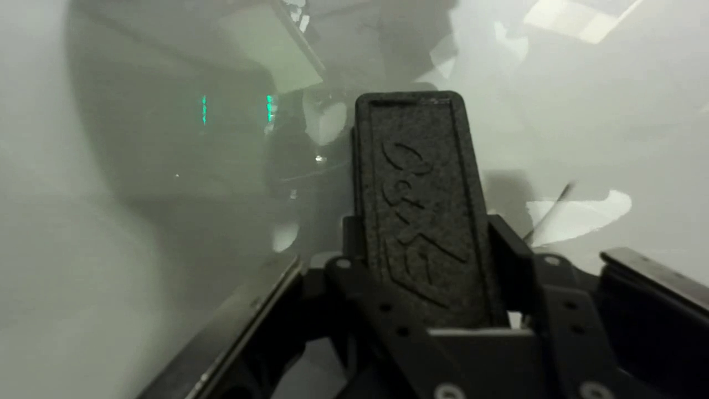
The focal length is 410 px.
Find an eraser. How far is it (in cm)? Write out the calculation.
Position in the image: (419, 204)
Edge pixels: (363, 223), (484, 201)
Apparent size = sqrt((484 - 363)^2 + (223 - 201)^2) = 123 px
Real size: about 4.7 cm
Distance from the camera = focal length * real size / apparent size = 410 * 4.7 / 123 = 15.7 cm
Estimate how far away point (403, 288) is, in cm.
14.2
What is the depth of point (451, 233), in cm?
15.1
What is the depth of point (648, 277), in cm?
11.1
